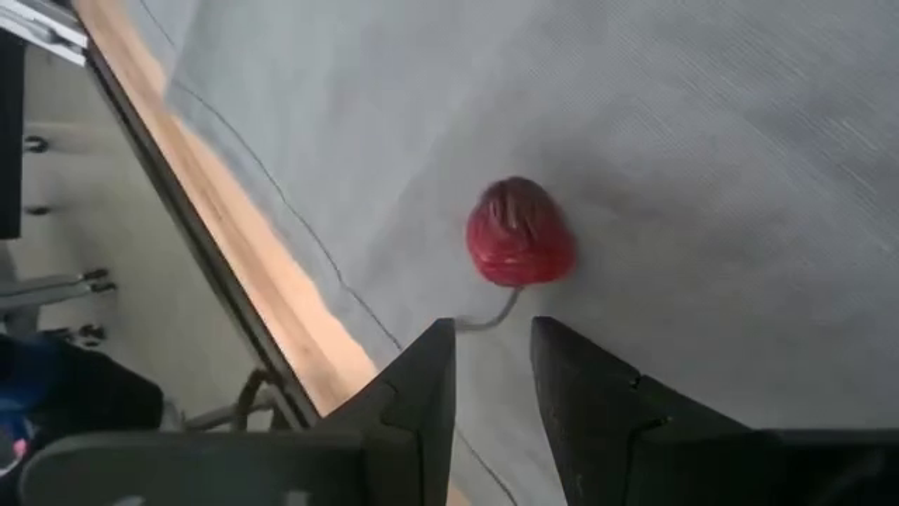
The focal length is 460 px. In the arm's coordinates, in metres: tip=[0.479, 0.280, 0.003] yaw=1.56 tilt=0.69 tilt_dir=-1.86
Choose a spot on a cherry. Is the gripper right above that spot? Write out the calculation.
Cherry: at (519, 231)
Going straight down, the gripper lands at: (513, 324)
Error right in the image ≈ 0.010 m
Error up in the image ≈ 0.026 m
Image right, in the arm's axes = (cos(yaw), sin(yaw)) = (cos(1.56), sin(1.56)) = (0.011, 1.000)
Image up, in the arm's axes = (-sin(yaw), cos(yaw)) = (-1.000, 0.011)
Move = error right * image right + error up * image up = 0.010 * (0.011, 1.000) + 0.026 * (-1.000, 0.011) = (-0.026, 0.010) m
Goal = tip + move = (0.479, 0.280) + (-0.026, 0.010) = (0.453, 0.290) m
Distance to move = sqrt((-0.026)^2 + 0.010^2) = 0.028 m
Lined up (within 0.02 m)? 0.028 >= 0.02, so no
